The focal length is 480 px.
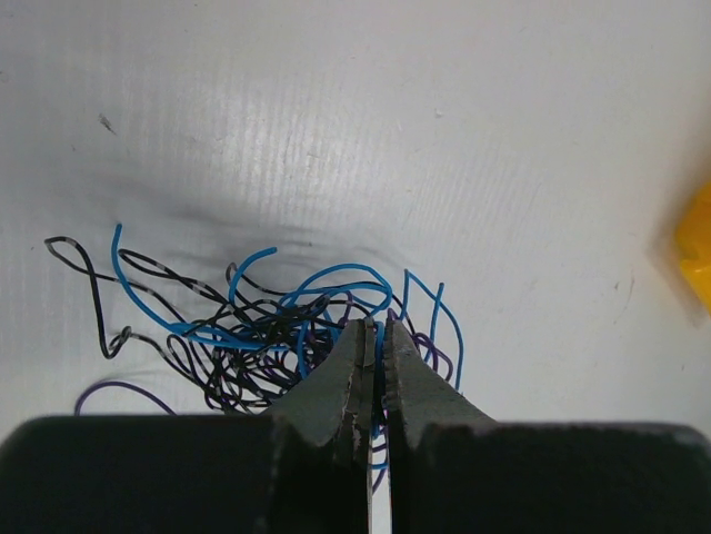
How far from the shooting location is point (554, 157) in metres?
0.248

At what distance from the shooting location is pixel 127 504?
0.101 ft

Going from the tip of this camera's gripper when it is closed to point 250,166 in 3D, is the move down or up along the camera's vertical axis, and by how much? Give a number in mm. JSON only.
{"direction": "up", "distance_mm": 57}

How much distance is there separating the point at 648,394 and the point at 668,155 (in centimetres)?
20.2

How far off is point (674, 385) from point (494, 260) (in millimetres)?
263

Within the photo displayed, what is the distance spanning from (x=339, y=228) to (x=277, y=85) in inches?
2.47

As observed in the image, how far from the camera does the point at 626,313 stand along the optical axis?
323mm

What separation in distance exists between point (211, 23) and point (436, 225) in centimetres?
12.5

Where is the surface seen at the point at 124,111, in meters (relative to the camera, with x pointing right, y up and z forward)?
(-0.076, 0.052, 0.164)

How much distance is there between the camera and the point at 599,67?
24.0cm

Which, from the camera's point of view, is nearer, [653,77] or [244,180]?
[244,180]

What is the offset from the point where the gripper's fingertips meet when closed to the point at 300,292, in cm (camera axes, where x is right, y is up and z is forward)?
(-3.1, 0.8, 6.2)

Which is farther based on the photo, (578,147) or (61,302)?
(578,147)

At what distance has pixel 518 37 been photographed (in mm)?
214

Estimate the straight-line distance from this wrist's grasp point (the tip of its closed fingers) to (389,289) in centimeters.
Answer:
8.0

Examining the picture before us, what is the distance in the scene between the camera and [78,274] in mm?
175

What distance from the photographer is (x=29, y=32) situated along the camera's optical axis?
148 mm

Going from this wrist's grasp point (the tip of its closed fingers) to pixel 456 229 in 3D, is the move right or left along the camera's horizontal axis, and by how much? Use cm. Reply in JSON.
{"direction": "right", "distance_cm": 4.2}

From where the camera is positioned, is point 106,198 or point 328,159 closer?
point 106,198

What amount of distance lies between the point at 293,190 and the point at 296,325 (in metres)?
0.055

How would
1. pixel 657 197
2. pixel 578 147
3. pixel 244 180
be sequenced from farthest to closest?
pixel 657 197 → pixel 578 147 → pixel 244 180

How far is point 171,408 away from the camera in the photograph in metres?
0.208

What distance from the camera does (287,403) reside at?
8.4 cm

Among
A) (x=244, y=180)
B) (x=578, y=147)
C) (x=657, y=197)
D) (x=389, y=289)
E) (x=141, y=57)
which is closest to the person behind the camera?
(x=141, y=57)

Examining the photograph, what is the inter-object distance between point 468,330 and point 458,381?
0.106ft

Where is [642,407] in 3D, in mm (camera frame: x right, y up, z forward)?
(238, -116, 382)

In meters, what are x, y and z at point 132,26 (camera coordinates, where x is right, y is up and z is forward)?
(-0.071, 0.077, 0.157)
